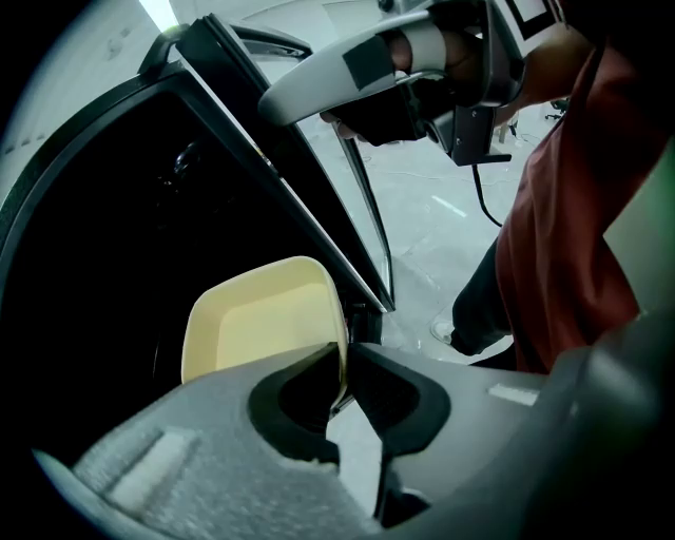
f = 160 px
In camera coordinates, the spot at (404,230) has a depth of 1038 millimetres.
The distance between the lens and the spot at (386,169) is 1407 millimetres.
The 3D distance between the spot at (386,169) and the spot at (417,193) comes to 498 millimetres.
The camera is separated from the spot at (400,152) by 1457 millimetres.
Out of the spot at (345,175) and the spot at (417,193), closest to the camera is the spot at (345,175).
